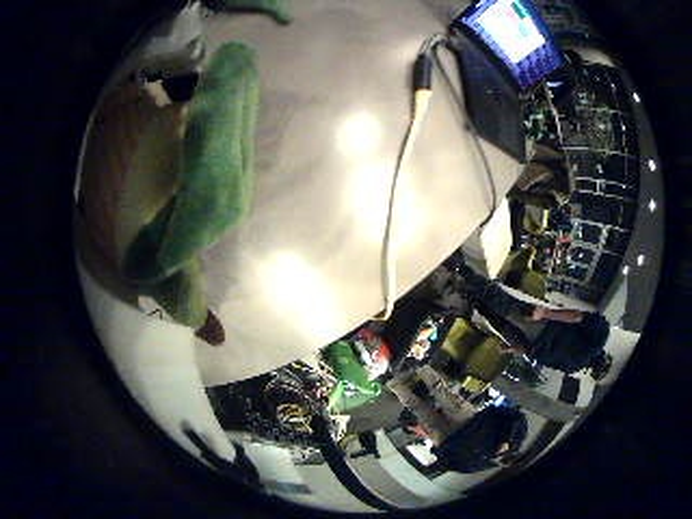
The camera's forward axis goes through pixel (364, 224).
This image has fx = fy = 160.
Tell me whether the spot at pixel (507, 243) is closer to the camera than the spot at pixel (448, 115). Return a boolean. False
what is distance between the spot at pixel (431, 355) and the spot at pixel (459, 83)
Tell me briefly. They're about 60.5 inches apart.
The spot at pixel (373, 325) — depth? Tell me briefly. Roughly 40.1 inches.
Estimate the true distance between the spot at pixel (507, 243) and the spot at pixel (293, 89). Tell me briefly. Close to 67.9 inches.
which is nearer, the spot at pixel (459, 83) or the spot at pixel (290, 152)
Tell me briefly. The spot at pixel (290, 152) is nearer.
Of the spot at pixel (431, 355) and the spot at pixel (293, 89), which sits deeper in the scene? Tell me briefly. It would be the spot at pixel (431, 355).
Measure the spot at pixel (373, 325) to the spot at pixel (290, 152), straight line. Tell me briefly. The distance is about 48.4 inches.
